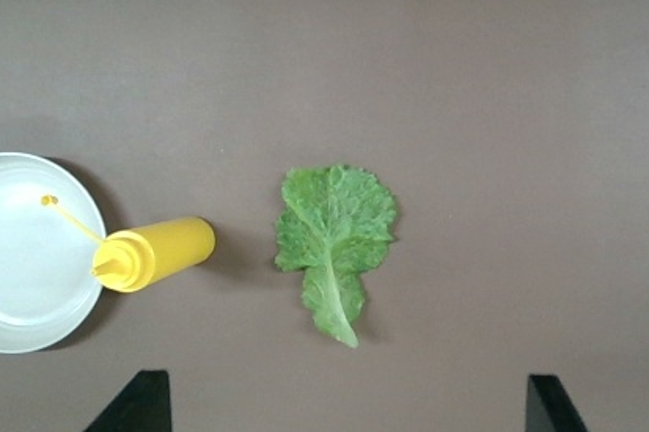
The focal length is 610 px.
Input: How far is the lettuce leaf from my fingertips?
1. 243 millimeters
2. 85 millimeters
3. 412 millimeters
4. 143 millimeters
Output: 3
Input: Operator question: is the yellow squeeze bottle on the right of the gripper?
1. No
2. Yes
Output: 1
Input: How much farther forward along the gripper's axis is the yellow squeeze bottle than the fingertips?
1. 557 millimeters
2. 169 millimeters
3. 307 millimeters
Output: 3
